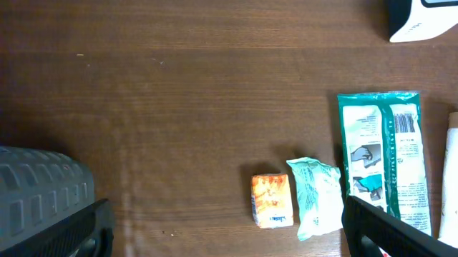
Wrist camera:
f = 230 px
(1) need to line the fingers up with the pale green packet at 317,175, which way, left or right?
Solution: right
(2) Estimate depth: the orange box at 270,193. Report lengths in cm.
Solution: 33.5 cm
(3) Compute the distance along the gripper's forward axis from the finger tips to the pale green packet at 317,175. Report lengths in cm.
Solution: 19.0 cm
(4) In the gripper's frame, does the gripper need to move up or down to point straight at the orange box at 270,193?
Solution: down
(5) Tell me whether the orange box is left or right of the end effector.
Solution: right
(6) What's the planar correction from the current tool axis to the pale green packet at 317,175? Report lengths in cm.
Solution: 12.2 cm right / 12.8 cm down
